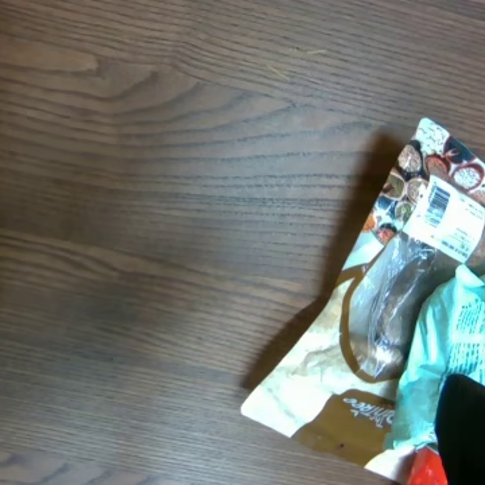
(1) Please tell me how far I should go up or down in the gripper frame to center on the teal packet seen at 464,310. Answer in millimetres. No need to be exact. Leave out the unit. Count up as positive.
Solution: -79
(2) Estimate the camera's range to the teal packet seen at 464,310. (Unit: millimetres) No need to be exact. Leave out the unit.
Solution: 263
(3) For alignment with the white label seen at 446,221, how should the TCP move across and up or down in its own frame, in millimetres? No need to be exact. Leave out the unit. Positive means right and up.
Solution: 151, -34
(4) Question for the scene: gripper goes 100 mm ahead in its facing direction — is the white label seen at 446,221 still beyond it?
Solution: yes
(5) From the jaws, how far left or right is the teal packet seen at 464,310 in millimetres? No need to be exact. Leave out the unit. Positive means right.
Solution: 159
